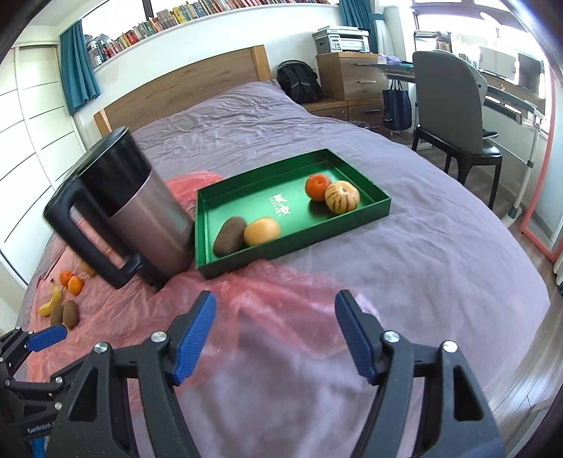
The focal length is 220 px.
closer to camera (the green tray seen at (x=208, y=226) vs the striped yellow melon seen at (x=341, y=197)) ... striped yellow melon
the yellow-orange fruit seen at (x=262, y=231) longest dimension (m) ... 0.05
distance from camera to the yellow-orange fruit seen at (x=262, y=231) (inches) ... 11
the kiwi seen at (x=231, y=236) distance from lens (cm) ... 30
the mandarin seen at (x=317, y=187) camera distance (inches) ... 13
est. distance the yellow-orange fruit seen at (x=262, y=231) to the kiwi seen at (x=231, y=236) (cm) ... 5
